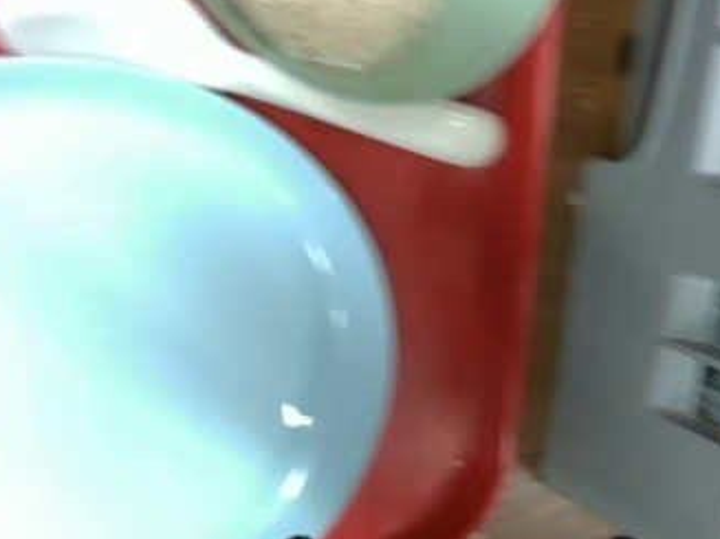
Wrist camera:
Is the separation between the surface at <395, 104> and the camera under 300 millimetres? yep
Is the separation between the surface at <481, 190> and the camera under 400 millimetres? yep
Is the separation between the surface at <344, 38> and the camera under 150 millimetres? nope
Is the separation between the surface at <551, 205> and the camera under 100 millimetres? nope
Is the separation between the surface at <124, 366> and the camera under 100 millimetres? nope
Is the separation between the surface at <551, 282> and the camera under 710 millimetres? yep
